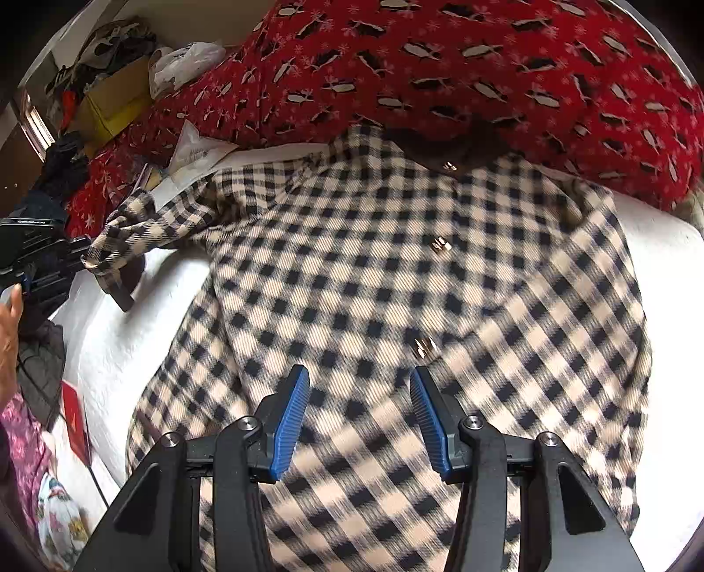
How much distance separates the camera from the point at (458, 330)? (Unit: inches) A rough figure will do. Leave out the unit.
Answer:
7
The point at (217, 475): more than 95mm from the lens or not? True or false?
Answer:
False
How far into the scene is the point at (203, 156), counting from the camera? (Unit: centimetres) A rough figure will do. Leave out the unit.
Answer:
45
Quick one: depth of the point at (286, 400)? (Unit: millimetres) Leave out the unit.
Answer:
89
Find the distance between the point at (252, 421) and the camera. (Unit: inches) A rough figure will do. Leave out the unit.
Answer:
3
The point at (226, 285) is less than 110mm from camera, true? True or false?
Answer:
False
